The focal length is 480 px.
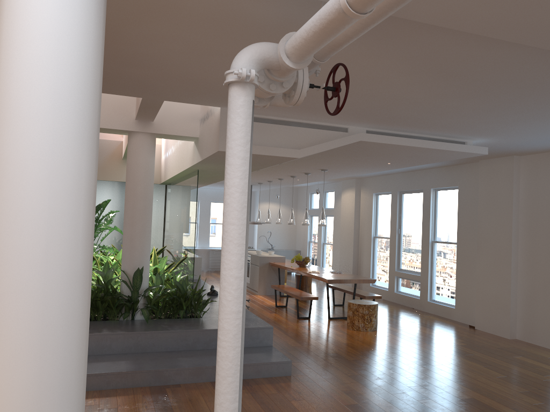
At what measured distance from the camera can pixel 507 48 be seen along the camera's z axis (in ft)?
9.65

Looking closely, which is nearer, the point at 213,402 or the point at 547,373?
the point at 213,402

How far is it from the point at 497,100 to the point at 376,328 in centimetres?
415

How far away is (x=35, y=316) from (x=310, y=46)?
4.18 feet

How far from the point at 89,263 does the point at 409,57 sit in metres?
2.49

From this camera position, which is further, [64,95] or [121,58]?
[121,58]

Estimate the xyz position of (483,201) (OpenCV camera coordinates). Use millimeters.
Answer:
(3316, -73, 7588)

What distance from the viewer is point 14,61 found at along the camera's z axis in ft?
4.79

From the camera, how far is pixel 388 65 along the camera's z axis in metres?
3.35

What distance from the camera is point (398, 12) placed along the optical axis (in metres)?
2.34

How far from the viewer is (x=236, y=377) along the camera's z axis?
183 cm

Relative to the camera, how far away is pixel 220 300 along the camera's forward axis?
1854 millimetres

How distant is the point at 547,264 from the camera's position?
6580 millimetres

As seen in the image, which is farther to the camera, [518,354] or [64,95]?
[518,354]

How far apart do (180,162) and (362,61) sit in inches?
176

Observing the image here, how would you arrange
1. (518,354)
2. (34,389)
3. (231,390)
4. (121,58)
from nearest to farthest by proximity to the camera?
1. (34,389)
2. (231,390)
3. (121,58)
4. (518,354)

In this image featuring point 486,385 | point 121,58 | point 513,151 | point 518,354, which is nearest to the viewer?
point 121,58

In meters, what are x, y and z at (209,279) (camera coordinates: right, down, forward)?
(-1.73, 1.94, 12.59)

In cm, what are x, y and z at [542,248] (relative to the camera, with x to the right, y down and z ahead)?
(374, 60, 667)

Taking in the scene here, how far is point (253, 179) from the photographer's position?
10.9 m

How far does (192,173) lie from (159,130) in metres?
1.46

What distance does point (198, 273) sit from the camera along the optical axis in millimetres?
9534

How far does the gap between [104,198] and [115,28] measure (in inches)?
284
